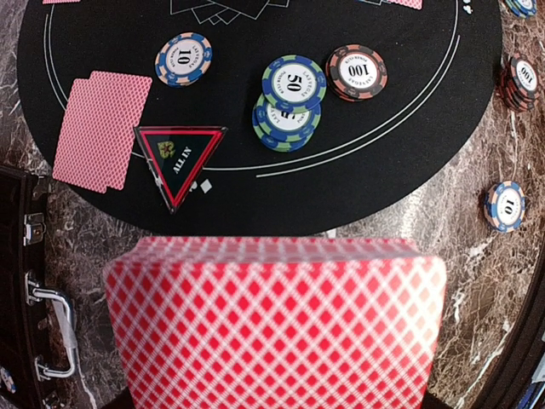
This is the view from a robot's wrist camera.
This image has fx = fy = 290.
The z-distance from the camera to the red triangle token at (180, 163) is 193 millimeters.
The spot at (243, 180) appears at a camera distance of 195 millimeters.
Relative to the camera, the spot at (518, 169) sits at a depth of 180 millimeters.
Looking through the camera, the spot at (452, 336) is about 195 millimeters away.
Measured from the camera, the farther of the spot at (237, 396) and the spot at (421, 239) is the spot at (421, 239).
The distance from the camera to the spot at (161, 152) is 194 millimeters.
